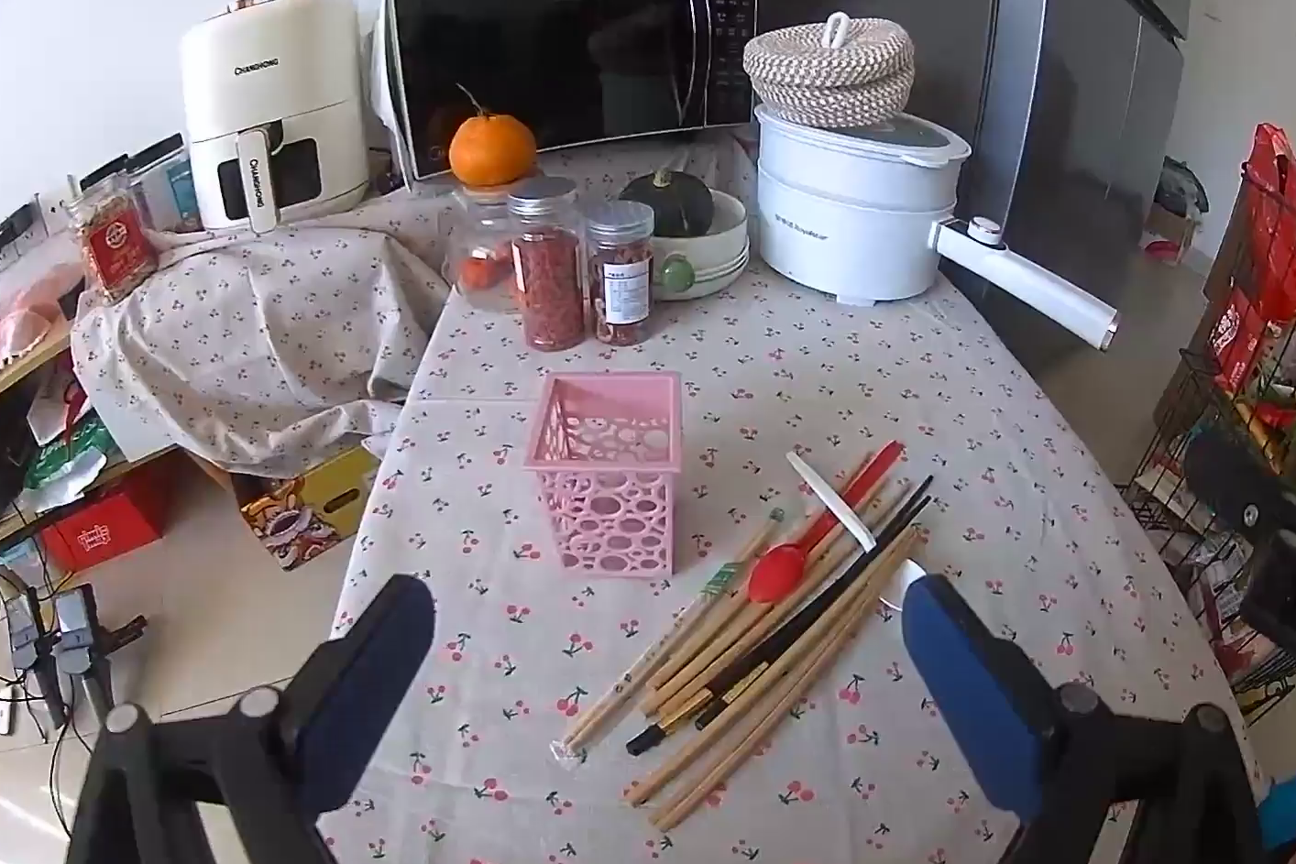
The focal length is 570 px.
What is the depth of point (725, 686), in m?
0.274
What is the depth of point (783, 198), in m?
0.532
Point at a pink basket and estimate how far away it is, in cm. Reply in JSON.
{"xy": [606, 435], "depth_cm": 34.3}
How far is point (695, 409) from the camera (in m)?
0.448
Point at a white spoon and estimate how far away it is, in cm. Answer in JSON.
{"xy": [835, 505], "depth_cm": 36.0}
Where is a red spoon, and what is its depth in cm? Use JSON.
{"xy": [779, 567], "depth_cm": 32.2}
